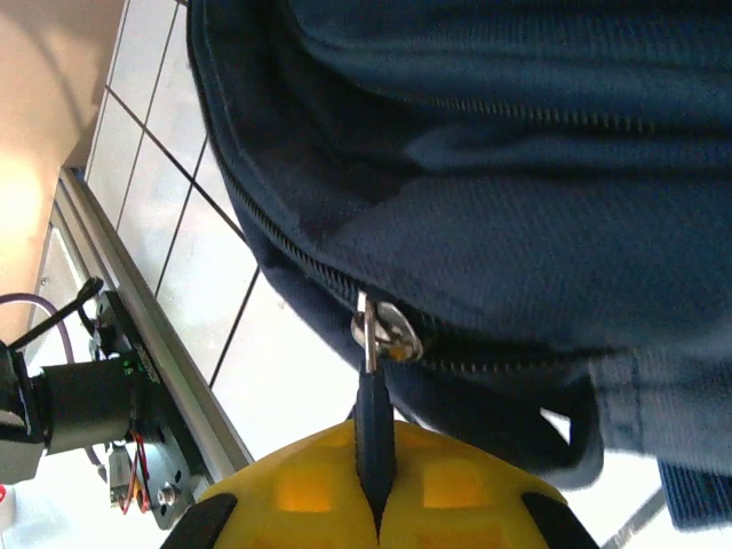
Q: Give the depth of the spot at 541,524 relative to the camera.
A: 55 millimeters
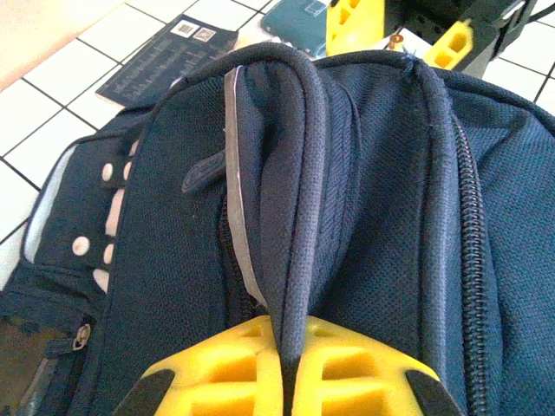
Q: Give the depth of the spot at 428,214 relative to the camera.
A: 89 millimeters
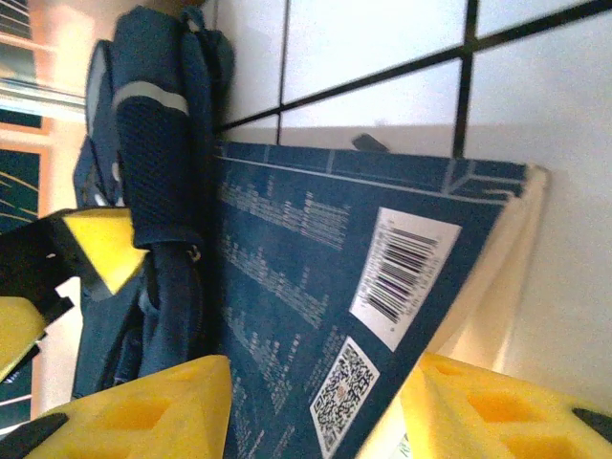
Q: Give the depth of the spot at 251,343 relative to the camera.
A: 174 millimeters
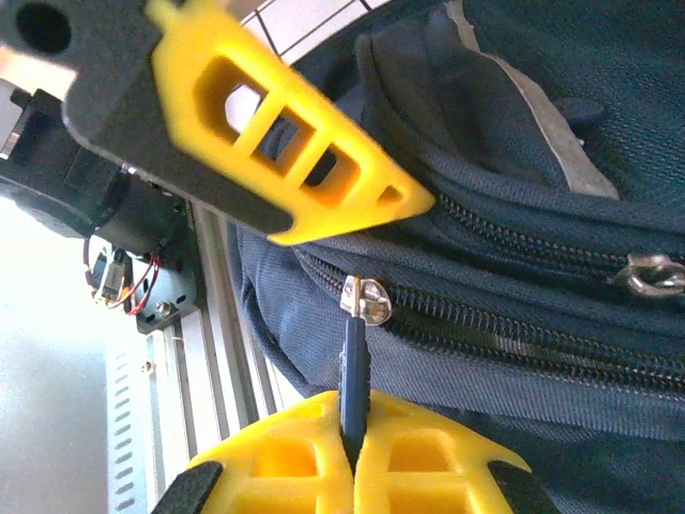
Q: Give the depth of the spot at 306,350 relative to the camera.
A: 124 millimeters
